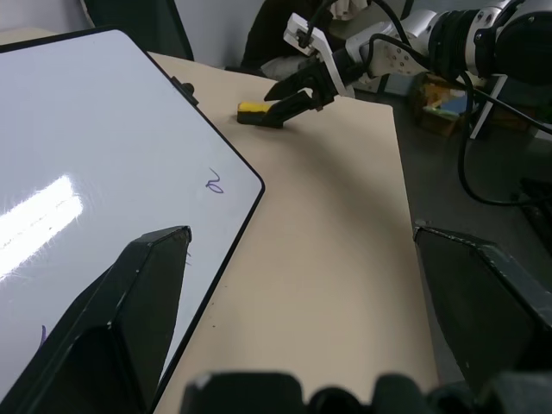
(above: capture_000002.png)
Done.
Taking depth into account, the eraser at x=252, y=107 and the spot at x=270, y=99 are 0.032 metres apart.
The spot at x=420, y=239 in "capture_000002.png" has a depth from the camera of 0.102 metres.
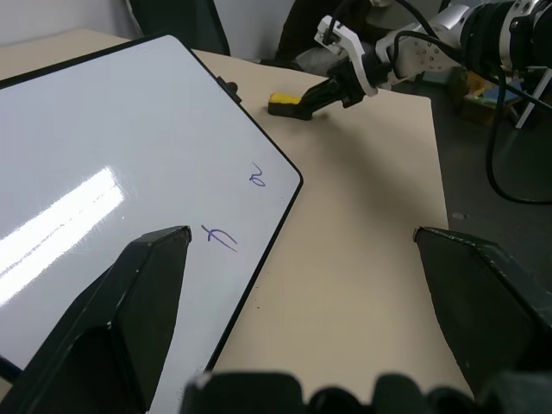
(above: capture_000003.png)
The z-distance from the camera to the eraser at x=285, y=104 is 0.522 metres.
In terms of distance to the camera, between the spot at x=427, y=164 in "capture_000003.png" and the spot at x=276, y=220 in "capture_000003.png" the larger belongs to the spot at x=427, y=164 in "capture_000003.png".
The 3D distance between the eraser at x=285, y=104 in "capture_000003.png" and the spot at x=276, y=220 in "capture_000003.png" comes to 0.254 metres.
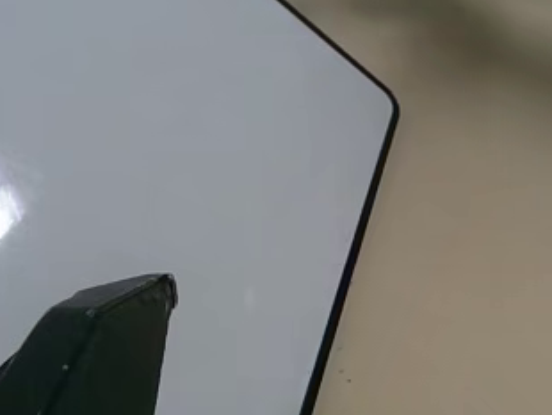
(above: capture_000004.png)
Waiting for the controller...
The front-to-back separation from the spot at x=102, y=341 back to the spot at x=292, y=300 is 0.210 metres.
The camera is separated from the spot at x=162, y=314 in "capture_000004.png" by 0.099 metres.
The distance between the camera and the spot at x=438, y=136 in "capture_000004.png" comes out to 0.388 metres.
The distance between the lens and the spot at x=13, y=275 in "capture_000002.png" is 0.164 metres.
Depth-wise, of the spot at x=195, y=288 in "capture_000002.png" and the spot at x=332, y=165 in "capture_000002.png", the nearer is the spot at x=195, y=288 in "capture_000002.png".
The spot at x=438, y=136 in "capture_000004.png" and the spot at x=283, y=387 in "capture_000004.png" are 0.190 metres apart.
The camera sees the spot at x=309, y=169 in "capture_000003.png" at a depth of 0.430 metres.
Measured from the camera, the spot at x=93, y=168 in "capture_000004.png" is 0.262 metres away.
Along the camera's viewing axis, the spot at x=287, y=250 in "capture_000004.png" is 0.300 metres out.
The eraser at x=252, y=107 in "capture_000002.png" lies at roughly 0.510 metres from the camera.
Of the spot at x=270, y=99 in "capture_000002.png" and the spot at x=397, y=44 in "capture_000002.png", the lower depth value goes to the spot at x=397, y=44 in "capture_000002.png".
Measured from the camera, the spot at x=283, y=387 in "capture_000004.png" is 0.258 metres away.
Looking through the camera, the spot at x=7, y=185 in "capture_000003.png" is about 0.182 metres away.
